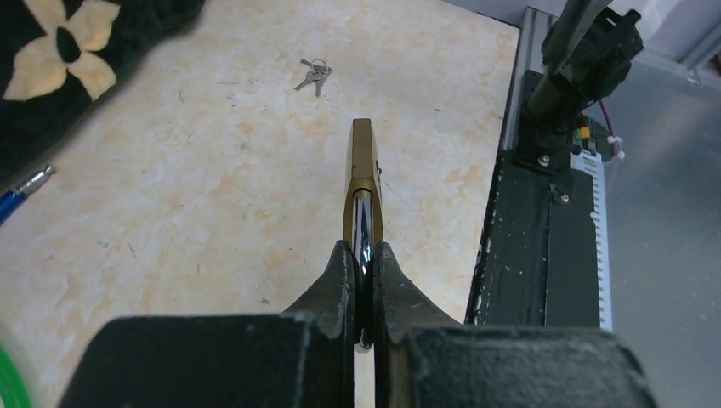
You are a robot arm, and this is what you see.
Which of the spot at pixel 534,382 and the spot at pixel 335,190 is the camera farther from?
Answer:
the spot at pixel 335,190
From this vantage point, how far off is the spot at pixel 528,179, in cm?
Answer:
42.6 cm
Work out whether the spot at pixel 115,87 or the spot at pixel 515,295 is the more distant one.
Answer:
the spot at pixel 115,87
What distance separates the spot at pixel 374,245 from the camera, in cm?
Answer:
13.3 cm
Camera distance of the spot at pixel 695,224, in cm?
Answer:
43.3 cm
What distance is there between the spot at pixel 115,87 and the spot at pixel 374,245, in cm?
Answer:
41.3 cm
